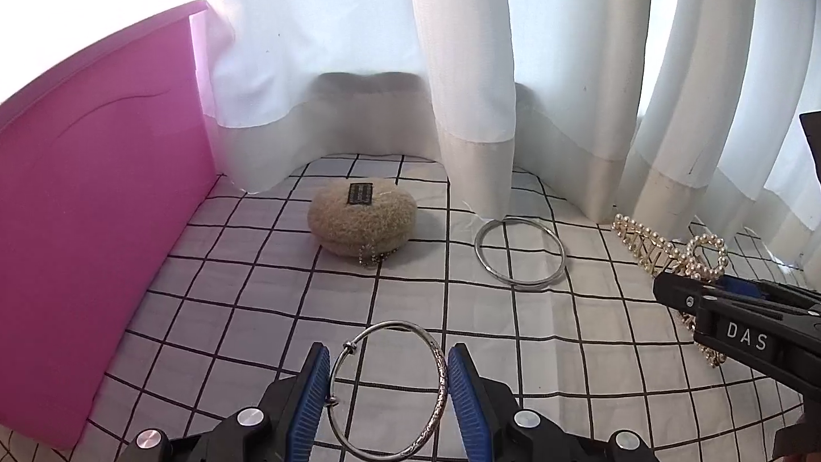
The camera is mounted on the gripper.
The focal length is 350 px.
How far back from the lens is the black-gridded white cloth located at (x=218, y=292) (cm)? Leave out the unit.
23.5
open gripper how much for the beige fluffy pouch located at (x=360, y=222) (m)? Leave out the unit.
0.076
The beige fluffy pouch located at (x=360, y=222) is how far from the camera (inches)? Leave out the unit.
9.0
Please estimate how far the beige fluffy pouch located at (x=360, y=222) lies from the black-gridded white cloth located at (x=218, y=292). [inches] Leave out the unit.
4.6
